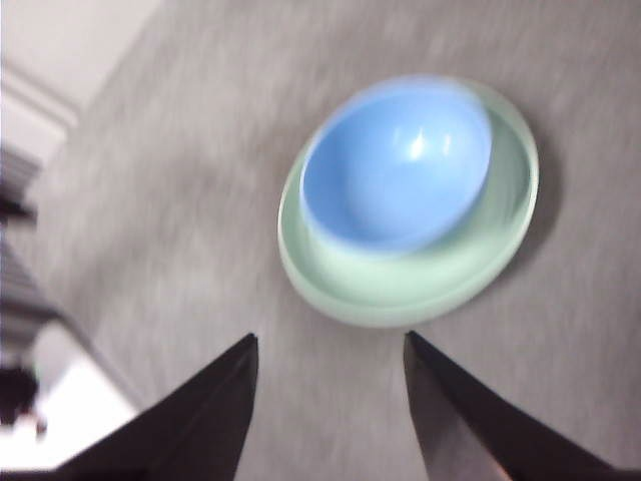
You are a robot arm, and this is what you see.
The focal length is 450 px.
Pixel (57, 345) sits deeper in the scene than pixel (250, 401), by 15.2 inches.
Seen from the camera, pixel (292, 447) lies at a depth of 12.8 inches.
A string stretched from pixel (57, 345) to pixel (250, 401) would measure 19.0 inches.
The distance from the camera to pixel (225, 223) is 17.5 inches.
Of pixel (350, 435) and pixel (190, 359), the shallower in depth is pixel (350, 435).
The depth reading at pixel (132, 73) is 26.0 inches.
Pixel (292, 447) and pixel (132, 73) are 22.7 inches apart.
